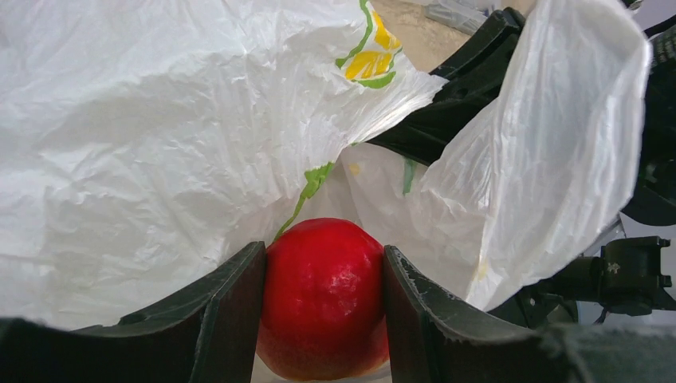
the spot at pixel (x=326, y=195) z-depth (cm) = 33.4
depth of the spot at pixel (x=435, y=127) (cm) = 24.1
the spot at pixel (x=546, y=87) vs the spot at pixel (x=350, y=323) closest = spot at pixel (x=350, y=323)
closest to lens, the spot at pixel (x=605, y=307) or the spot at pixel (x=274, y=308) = spot at pixel (x=274, y=308)
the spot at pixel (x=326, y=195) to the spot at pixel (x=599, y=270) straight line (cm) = 38.1
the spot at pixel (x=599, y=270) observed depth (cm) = 44.4
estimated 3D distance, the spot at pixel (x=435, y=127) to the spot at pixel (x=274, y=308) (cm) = 17.0
